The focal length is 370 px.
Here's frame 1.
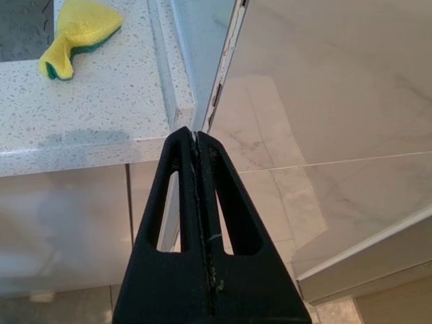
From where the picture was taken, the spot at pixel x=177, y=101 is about 28.4 centimeters away.
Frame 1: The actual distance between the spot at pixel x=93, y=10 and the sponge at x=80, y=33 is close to 3.5 centimeters.
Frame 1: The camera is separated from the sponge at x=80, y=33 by 32.2 centimeters.
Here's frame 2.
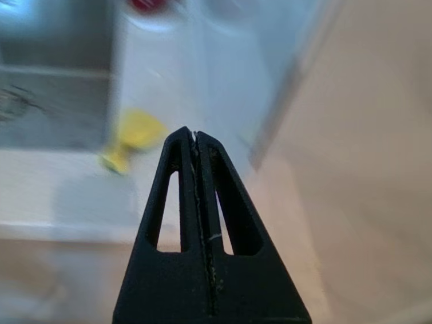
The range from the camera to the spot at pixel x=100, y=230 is 40.8 centimeters.
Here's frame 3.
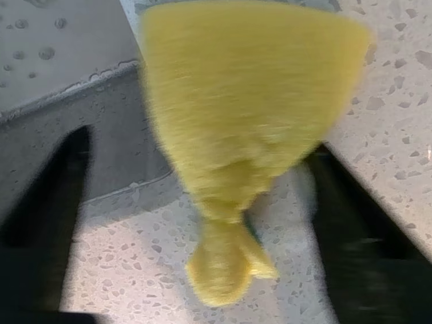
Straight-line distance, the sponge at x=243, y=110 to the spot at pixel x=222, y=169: 1.7 centimeters.
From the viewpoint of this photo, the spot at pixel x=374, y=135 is 13.6 centimeters away.
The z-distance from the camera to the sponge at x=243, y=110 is 9.7 centimeters.
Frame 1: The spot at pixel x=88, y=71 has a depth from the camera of 32.8 centimeters.
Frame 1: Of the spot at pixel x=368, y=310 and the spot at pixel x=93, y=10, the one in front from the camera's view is the spot at pixel x=93, y=10.
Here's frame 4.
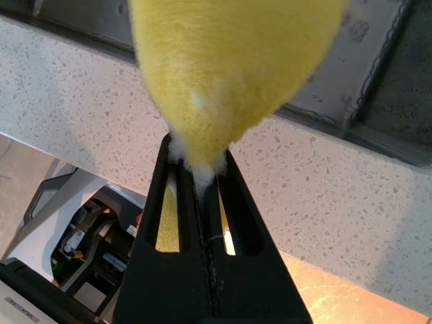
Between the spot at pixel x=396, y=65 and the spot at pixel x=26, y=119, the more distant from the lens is the spot at pixel x=396, y=65.
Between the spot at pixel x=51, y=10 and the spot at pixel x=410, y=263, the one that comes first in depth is the spot at pixel x=410, y=263.
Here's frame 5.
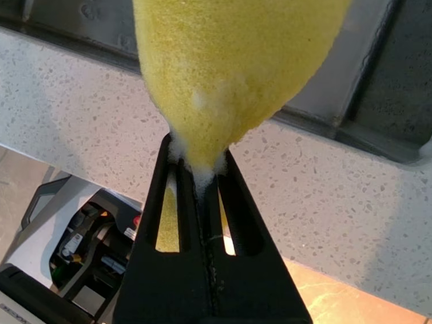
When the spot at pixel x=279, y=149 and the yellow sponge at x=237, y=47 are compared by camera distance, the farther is the spot at pixel x=279, y=149.
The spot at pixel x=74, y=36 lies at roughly 51.5 centimeters from the camera.
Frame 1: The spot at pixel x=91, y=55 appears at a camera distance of 33.7 centimeters.
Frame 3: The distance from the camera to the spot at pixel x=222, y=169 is 10.2 centimeters.
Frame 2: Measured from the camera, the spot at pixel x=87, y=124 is 79.1 centimeters away.
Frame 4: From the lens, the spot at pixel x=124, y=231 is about 102.7 centimeters away.
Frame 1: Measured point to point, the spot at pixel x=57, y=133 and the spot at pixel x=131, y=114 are 6.7 centimeters apart.
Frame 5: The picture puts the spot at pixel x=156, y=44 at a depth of 10.1 centimeters.
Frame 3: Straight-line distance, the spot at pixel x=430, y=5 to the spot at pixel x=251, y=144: 7.1 centimeters.
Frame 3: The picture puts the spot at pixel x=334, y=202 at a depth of 9.4 centimeters.
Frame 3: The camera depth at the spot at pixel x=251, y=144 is 10.1 centimeters.
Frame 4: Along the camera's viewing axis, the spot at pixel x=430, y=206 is 30.0 centimeters out.
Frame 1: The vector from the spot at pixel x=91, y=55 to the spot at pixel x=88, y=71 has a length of 2.0 centimeters.
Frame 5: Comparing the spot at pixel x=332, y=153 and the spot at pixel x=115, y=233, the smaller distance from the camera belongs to the spot at pixel x=332, y=153.
